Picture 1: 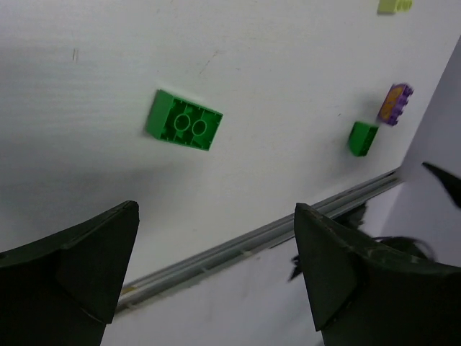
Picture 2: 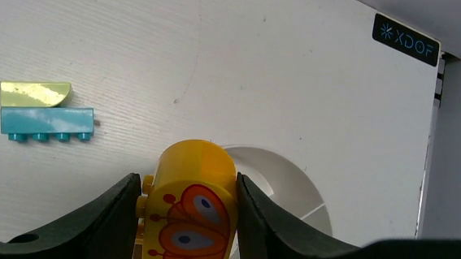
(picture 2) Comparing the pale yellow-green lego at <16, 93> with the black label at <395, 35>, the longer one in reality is the black label.
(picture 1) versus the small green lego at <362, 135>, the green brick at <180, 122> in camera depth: closer
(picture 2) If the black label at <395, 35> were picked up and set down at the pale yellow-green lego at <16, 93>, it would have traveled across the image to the left.
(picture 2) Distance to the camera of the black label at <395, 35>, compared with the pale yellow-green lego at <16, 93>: farther.
